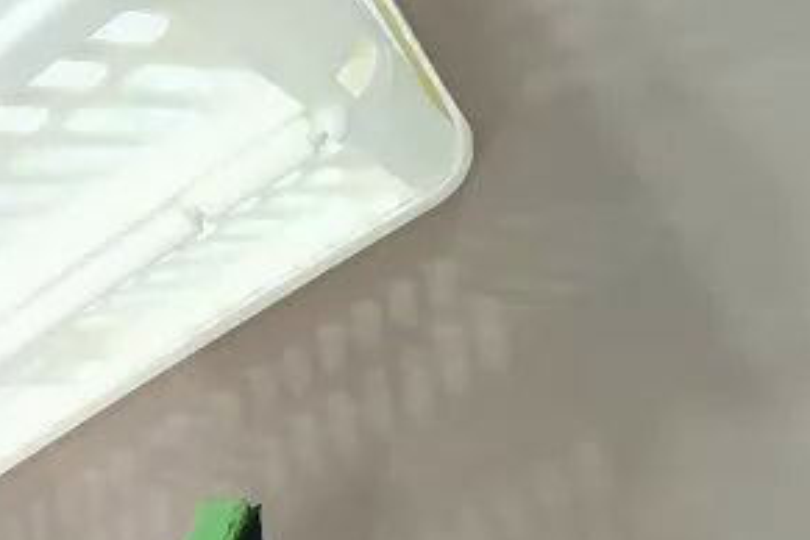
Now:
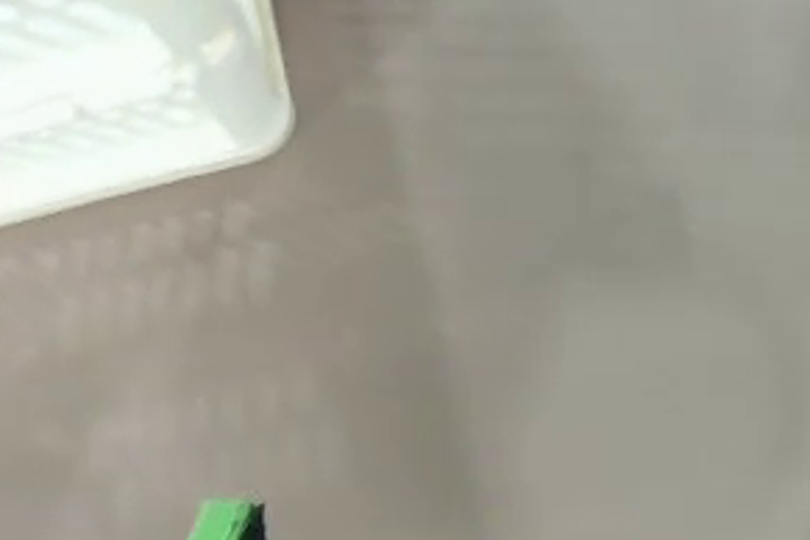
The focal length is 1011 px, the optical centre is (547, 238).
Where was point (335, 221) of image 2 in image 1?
[565, 245]
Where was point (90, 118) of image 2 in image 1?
[216, 220]
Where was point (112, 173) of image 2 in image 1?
[269, 275]
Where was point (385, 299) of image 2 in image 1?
[658, 323]
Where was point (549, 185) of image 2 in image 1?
out of view
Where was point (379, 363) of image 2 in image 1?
[675, 404]
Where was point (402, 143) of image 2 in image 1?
[617, 123]
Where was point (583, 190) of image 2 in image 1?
out of view
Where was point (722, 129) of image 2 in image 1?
out of view
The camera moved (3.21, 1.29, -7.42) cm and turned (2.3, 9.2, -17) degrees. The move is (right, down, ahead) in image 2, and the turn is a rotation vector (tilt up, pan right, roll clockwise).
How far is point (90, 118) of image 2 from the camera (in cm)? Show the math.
In image 1: (216, 220)
Lens distortion: too large to triangulate
Depth ≈ 25.1 cm
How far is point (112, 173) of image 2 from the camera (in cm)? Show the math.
In image 1: (269, 275)
Lens distortion: too large to triangulate
Depth ≈ 30.0 cm
